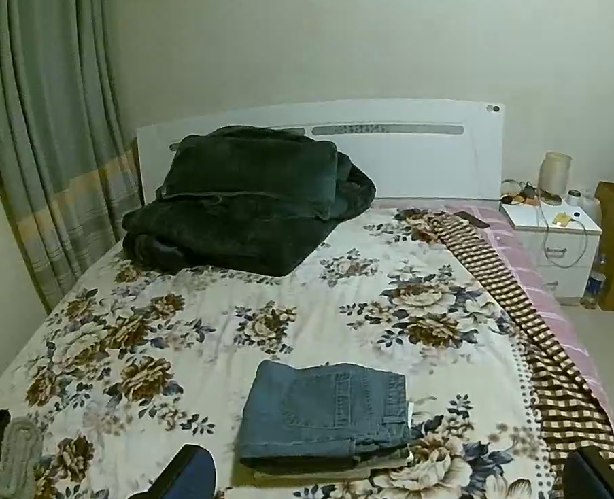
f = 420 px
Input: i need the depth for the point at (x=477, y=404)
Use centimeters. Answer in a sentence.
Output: The estimated depth of the point at (x=477, y=404) from the camera is 71.5 cm.
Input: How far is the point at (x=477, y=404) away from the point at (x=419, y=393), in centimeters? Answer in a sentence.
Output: distance from the point at (x=477, y=404) to the point at (x=419, y=393) is roughly 12.0 cm
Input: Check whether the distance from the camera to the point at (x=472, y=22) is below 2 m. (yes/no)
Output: yes
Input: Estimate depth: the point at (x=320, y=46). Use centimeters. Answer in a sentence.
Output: The estimated depth of the point at (x=320, y=46) from the camera is 155.2 cm.
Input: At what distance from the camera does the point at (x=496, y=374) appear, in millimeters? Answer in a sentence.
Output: The point at (x=496, y=374) lies at roughly 774 mm from the camera.
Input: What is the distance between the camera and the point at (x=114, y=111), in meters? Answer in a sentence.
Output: The z-distance from the camera to the point at (x=114, y=111) is 1.641 m.
